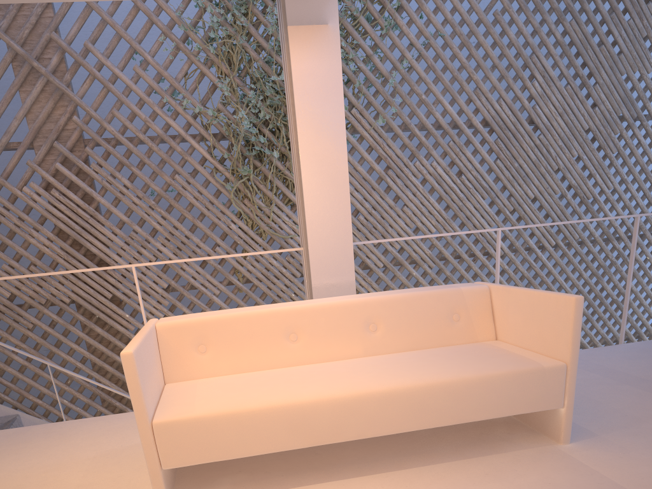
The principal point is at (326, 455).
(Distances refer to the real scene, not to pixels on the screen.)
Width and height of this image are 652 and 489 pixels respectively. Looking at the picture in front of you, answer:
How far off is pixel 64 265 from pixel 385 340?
2.25 m

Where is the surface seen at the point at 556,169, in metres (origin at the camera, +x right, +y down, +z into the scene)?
(1.58, -1.95, 3.58)

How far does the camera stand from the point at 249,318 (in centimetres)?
138

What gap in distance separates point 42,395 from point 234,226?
1505 millimetres

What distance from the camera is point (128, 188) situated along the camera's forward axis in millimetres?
2876

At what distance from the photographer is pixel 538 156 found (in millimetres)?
3450

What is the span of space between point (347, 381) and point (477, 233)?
284 cm

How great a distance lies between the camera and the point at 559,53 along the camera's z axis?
14.2 ft

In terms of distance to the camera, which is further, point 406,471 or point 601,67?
point 601,67

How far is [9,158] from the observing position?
3.89 m

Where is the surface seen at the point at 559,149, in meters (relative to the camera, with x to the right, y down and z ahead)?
(1.55, -2.02, 3.47)

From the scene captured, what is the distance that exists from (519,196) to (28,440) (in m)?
3.35

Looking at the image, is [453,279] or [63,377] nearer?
[453,279]

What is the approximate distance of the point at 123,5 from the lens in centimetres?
369

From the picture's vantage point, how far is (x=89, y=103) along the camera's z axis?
3.86 meters

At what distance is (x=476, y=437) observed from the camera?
53.7 inches

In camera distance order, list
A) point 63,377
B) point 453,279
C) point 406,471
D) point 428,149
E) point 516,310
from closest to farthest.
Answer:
point 406,471, point 516,310, point 428,149, point 453,279, point 63,377

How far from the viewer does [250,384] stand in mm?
1223

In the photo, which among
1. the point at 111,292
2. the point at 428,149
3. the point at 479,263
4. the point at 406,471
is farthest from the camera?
the point at 479,263

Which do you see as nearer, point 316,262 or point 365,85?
point 316,262

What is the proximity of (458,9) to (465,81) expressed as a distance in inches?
13.8

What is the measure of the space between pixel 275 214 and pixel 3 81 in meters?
2.41

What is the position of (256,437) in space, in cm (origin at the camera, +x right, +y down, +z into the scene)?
(-15, -4, 111)
